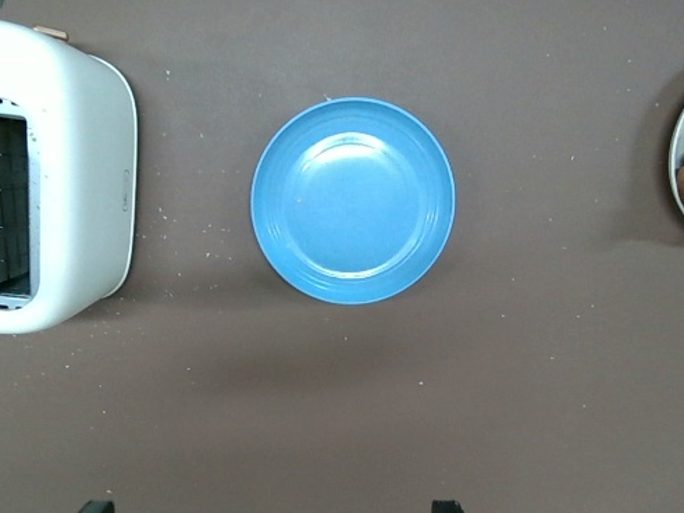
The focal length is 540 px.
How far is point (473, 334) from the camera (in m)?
0.586
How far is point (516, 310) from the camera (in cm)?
58.1
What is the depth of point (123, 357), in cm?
58.3
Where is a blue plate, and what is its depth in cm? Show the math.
Location: (352, 185)
Edges: (353, 98), (353, 303)
Size in the image = 303 − 98 = 205 px
Real size ≈ 19.8 cm
Depth = focal length × real size ÷ size in the image = 540 × 19.8 ÷ 205 = 52.2 cm
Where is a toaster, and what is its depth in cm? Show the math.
Location: (46, 114)
Edges: (10, 22), (10, 332)
Size in the image = 332 − 22 = 310 px
Real size ≈ 21.6 cm
Depth = focal length × real size ÷ size in the image = 540 × 21.6 ÷ 310 = 37.6 cm
